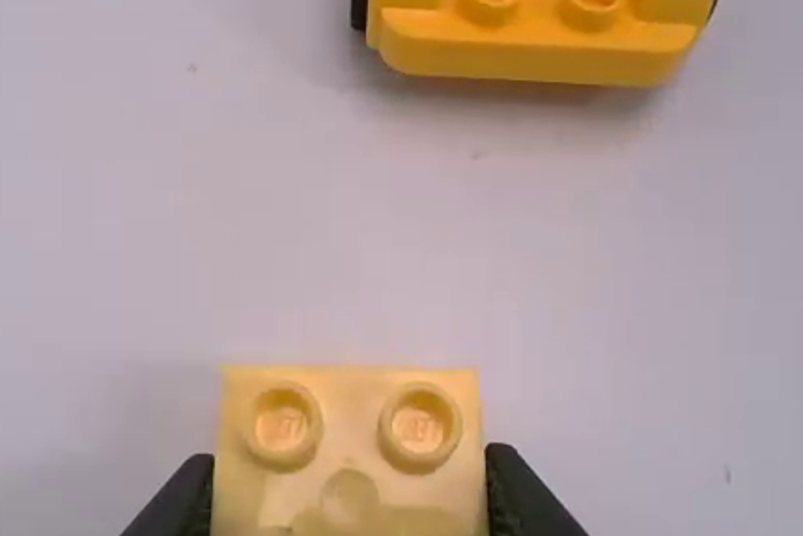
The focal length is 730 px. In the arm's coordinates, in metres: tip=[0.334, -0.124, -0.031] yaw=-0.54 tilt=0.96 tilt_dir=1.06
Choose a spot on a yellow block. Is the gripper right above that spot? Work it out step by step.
Yellow block: at (348, 521)
Spot straight below the gripper: (350, 491)
Error right in the picture: about 0.000 m
Error up in the picture: about -0.004 m
Picture right, in the arm's axes = (cos(yaw), sin(yaw)) = (cos(-0.54), sin(-0.54)) = (0.858, -0.514)
Picture up, in the arm's axes = (-sin(yaw), cos(yaw)) = (0.514, 0.858)
Move = error right * picture right + error up * picture up = 0.000 * (0.858, -0.514) + (-0.004) * (0.514, 0.858) = (-0.002, -0.003) m
New position = tip + move = (0.334, -0.124) + (-0.002, -0.003) = (0.332, -0.127) m
Length of the move = sqrt((-0.002)^2 + (-0.003)^2) = 0.004 m
Lined up (within 0.02 m)? 0.004 < 0.02, so yes
